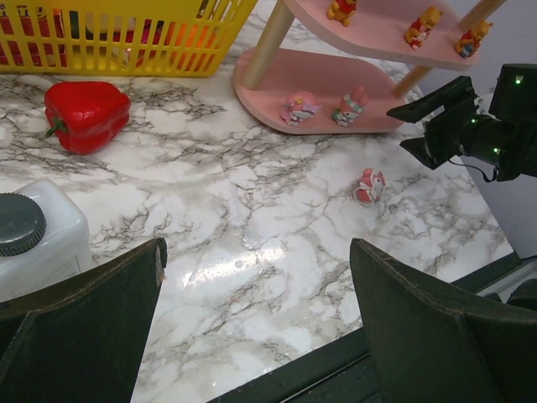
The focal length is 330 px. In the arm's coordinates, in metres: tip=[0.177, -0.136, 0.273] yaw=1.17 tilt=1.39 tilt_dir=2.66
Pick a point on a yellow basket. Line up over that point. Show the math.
Yellow basket: at (170, 38)
Where the gripper would land: (168, 325)
Offset right in the image ≈ -0.059 m
Offset up in the image ≈ 0.341 m
Image right, in the arm's axes = (cos(yaw), sin(yaw)) = (cos(1.17), sin(1.17)) = (0.390, 0.921)
Image up, in the arm's axes = (-sin(yaw), cos(yaw)) = (-0.921, 0.390)
Move = offset right × image right + offset up × image up = -0.059 × (0.390, 0.921) + 0.341 × (-0.921, 0.390) = (-0.337, 0.079) m
Goal = tip + move = (0.177, -0.136) + (-0.337, 0.079) = (-0.160, -0.057) m
Distance to move = √((-0.337)² + 0.079²) = 0.346 m
Lined up already (within 0.02 m)? 0.346 ≥ 0.02, so no
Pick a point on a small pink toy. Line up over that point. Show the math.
Small pink toy: at (300, 107)
Where the gripper would land: (168, 325)
Offset right in the image ≈ 0.138 m
Offset up in the image ≈ 0.306 m
Image right, in the arm's axes = (cos(yaw), sin(yaw)) = (cos(1.17), sin(1.17)) = (0.390, 0.921)
Image up, in the arm's axes = (-sin(yaw), cos(yaw)) = (-0.921, 0.390)
Move = offset right × image right + offset up × image up = 0.138 × (0.390, 0.921) + 0.306 × (-0.921, 0.390) = (-0.228, 0.246) m
Goal = tip + move = (0.177, -0.136) + (-0.228, 0.246) = (-0.051, 0.110) m
Distance to move = √((-0.228)² + 0.246²) = 0.335 m
Lined up already (within 0.02 m)? 0.335 ≥ 0.02, so no
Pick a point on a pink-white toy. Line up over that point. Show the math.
Pink-white toy: at (372, 182)
Where the gripper would land: (168, 325)
Offset right in the image ≈ 0.295 m
Offset up in the image ≈ 0.240 m
Image right, in the arm's axes = (cos(yaw), sin(yaw)) = (cos(1.17), sin(1.17)) = (0.390, 0.921)
Image up, in the arm's axes = (-sin(yaw), cos(yaw)) = (-0.921, 0.390)
Move = offset right × image right + offset up × image up = 0.295 × (0.390, 0.921) + 0.240 × (-0.921, 0.390) = (-0.106, 0.365) m
Goal = tip + move = (0.177, -0.136) + (-0.106, 0.365) = (0.071, 0.229) m
Distance to move = √((-0.106)² + 0.365²) = 0.380 m
Lined up already (within 0.02 m)? 0.380 ≥ 0.02, so no
